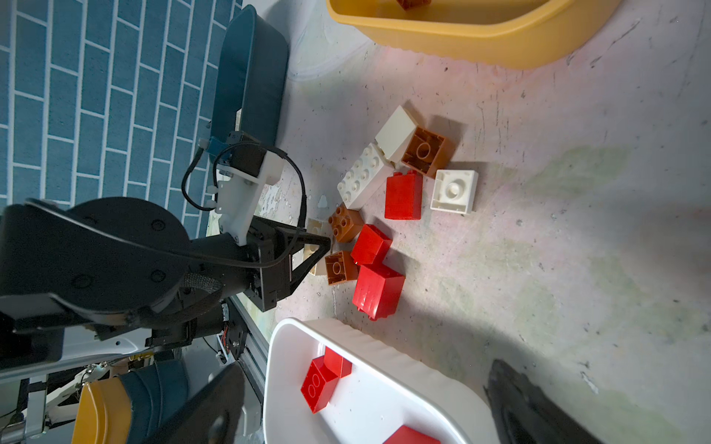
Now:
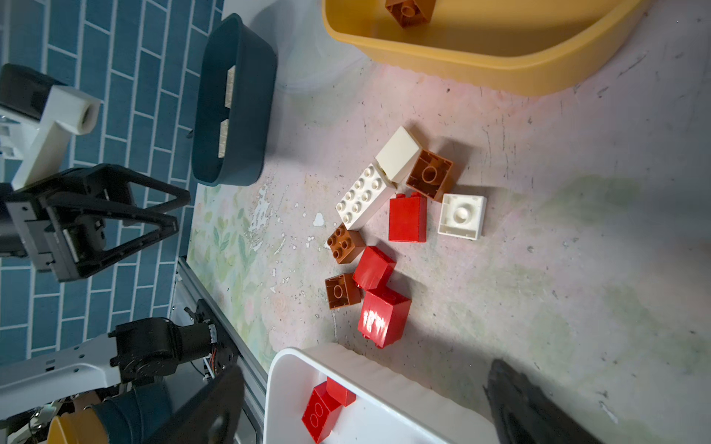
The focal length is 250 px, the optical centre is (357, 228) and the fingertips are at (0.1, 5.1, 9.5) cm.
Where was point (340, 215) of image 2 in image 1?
[340, 195]
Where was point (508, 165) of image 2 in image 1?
[501, 140]
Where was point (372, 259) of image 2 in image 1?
[369, 236]
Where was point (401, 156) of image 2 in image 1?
[399, 134]
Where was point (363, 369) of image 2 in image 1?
[357, 339]
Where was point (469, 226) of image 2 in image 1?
[460, 201]
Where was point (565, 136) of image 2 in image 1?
[556, 108]
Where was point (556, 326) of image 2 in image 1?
[541, 298]
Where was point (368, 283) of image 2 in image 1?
[364, 258]
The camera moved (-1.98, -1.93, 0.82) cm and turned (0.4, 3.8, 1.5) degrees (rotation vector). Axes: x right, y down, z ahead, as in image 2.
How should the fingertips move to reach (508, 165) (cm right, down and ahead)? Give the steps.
Match in image 1: (501, 140)
Lens distortion: small
Corrected for the turn = (501, 140) rotated by (-0.4, -3.8, -1.5) degrees = (477, 142)
Parallax in x = 477 - 508 = -31 px
Pixels from centre = 477 - 357 = 120 px
Depth = (focal length * move right - pixels from centre * move ahead) / parallax = (250 * (-1.98) - 120 * 0.82) / (-31) = (-495 - 98.4) / (-31) = -593.4 / (-31) = 19.1 cm
Right of the camera: about 11.5 cm
Down from the camera: about -4.5 cm
From the fingertips = (right, down, depth) - fingertips = (11.5, -4.5, 19.1) - (0.1, 5.1, 9.5) = (11.4, -9.6, 9.6) cm
Between the fingers? no
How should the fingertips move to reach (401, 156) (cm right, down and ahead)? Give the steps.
Match in image 1: (399, 134)
Lens distortion: small
Corrected for the turn = (399, 134) rotated by (-0.4, -3.8, -1.5) degrees = (380, 136)
Parallax in x = 380 - 401 = -21 px
Pixels from centre = 380 - 357 = 23 px
Depth = (focal length * move right - pixels from centre * move ahead) / parallax = (250 * (-1.98) - 23 * 0.82) / (-21) = (-495 - 18.86) / (-21) = -513.86 / (-21) = 24.5 cm
Right of the camera: about 4.3 cm
Down from the camera: about -6.6 cm
From the fingertips = (right, down, depth) - fingertips = (4.3, -6.6, 24.5) - (0.1, 5.1, 9.5) = (4.2, -11.7, 15.0) cm
Between the fingers? no
